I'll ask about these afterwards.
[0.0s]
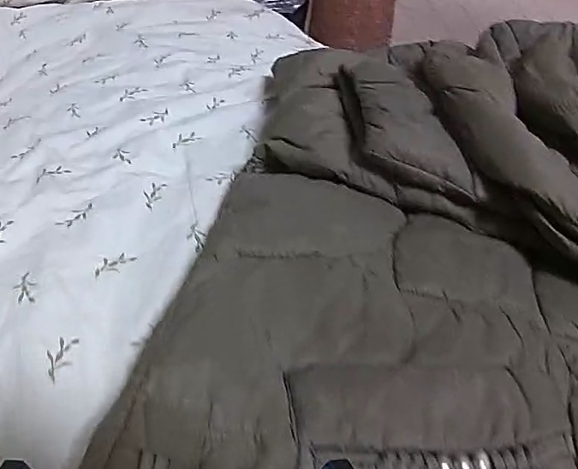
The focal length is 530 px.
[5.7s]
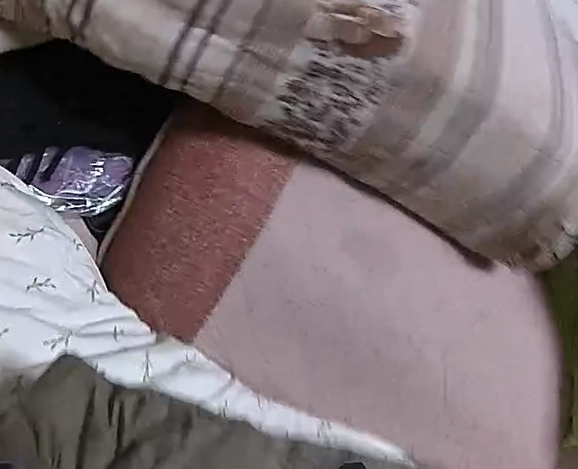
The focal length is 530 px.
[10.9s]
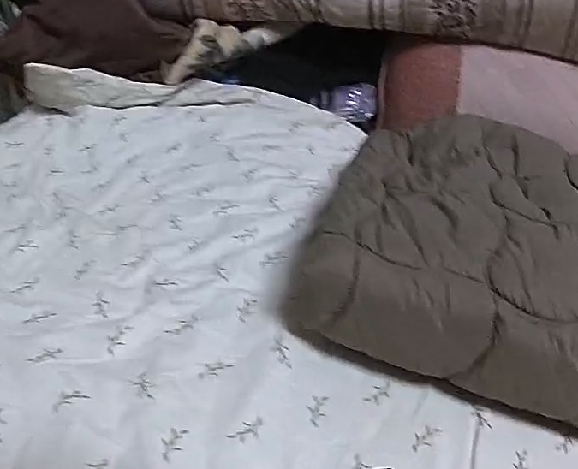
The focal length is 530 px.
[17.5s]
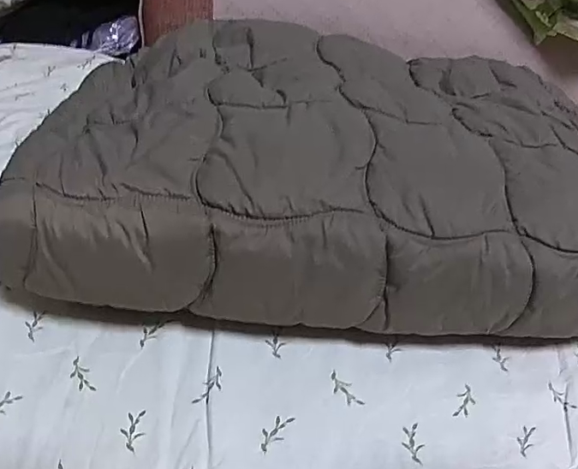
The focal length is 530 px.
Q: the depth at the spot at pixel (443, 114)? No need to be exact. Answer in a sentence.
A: The estimated depth of the spot at pixel (443, 114) from the camera is 15 in.
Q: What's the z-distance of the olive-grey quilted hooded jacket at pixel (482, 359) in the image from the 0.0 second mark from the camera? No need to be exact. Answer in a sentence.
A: The camera is separated from the olive-grey quilted hooded jacket at pixel (482, 359) in the image from the 0.0 second mark by 10 in.
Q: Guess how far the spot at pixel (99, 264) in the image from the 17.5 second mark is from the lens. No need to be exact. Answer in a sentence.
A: Along the camera's viewing axis, the spot at pixel (99, 264) in the image from the 17.5 second mark is 11 in out.
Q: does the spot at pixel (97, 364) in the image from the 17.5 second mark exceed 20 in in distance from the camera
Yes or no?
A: No
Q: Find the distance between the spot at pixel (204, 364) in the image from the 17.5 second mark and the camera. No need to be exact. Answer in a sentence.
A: The spot at pixel (204, 364) in the image from the 17.5 second mark appears at a camera distance of 12 in.
